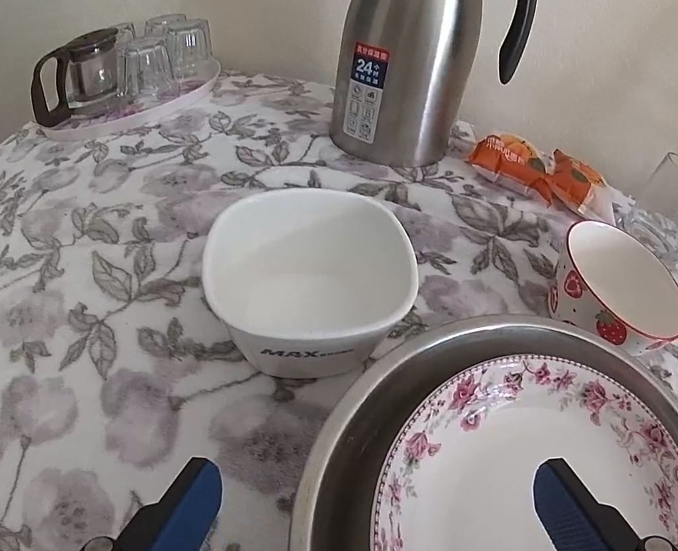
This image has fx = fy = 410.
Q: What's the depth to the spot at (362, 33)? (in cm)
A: 32.2 cm.
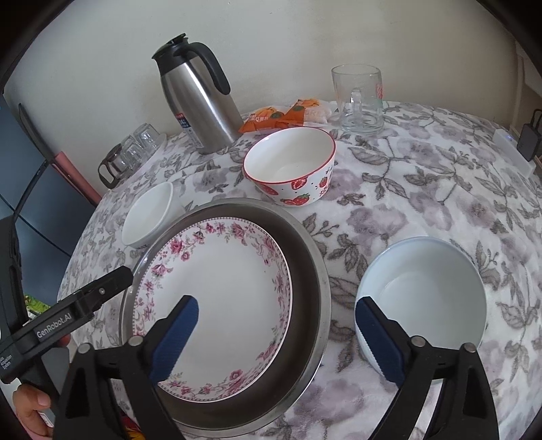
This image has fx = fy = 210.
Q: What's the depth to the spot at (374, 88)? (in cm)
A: 22.4 cm.
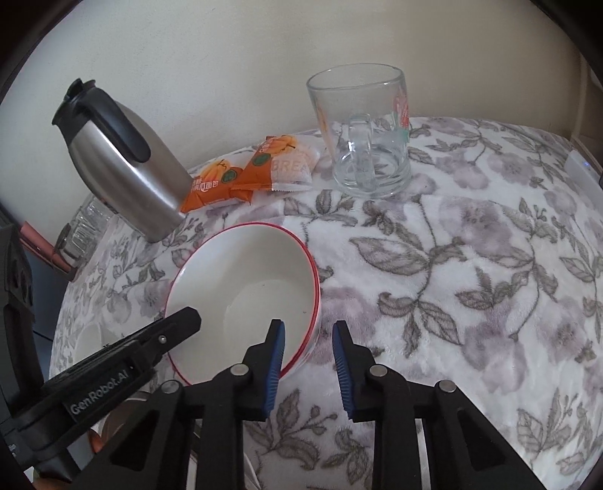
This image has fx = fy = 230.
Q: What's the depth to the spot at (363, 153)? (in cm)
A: 15.8 cm.
